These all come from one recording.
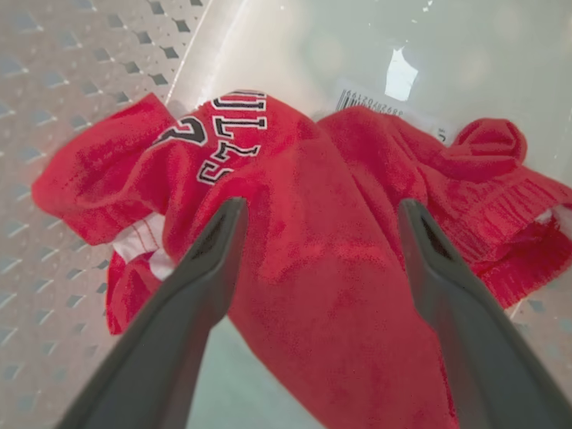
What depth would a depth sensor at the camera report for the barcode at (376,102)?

17.8 cm

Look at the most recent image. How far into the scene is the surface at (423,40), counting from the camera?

17.0 cm

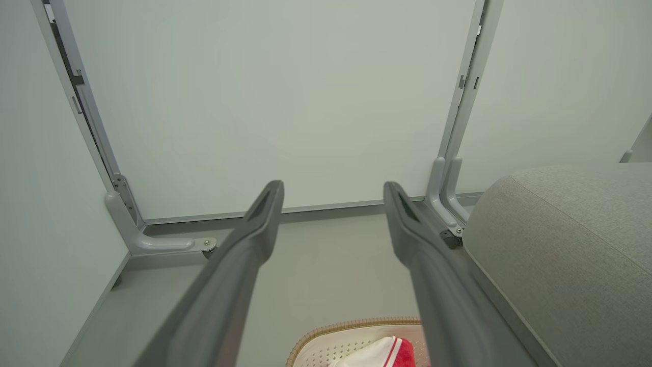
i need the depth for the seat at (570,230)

40.8 cm

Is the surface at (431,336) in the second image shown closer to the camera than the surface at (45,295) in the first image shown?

yes

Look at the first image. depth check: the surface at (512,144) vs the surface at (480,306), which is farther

the surface at (512,144)

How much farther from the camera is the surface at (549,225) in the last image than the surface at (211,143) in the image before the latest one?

29.0 cm

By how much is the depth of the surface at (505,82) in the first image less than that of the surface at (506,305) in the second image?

34.4 cm

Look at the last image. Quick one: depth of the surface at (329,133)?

72.1 cm

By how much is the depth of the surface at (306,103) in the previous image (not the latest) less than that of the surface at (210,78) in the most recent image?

40.9 cm

